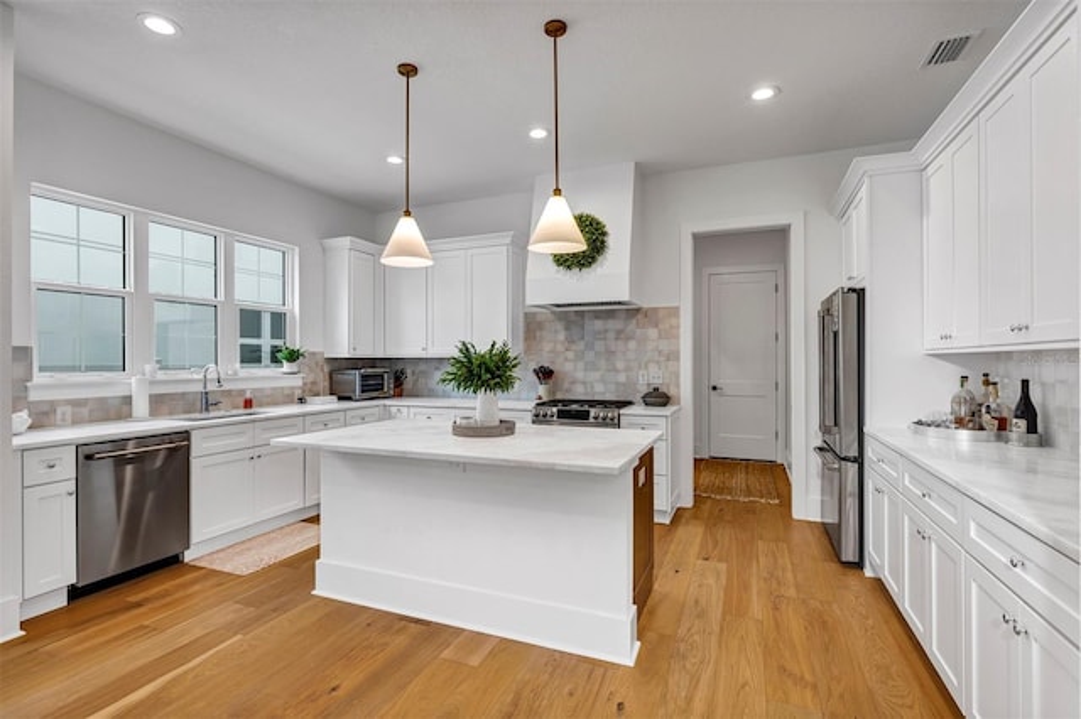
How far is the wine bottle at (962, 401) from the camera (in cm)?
276.8
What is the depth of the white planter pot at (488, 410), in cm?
271.3
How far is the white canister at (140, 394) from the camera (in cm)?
348.8
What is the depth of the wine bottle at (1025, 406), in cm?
242.0
